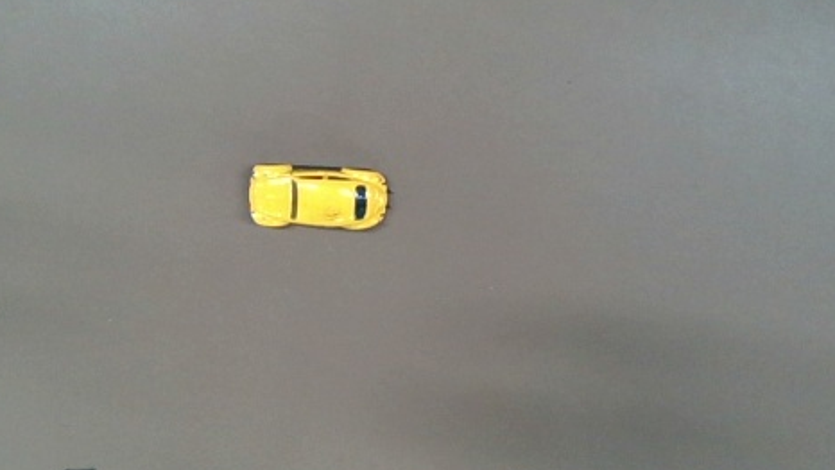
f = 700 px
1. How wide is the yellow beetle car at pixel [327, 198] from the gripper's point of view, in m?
0.044 meters
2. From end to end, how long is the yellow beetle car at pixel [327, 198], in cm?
10.5 centimeters
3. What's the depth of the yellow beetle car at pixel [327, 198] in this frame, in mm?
518 millimeters
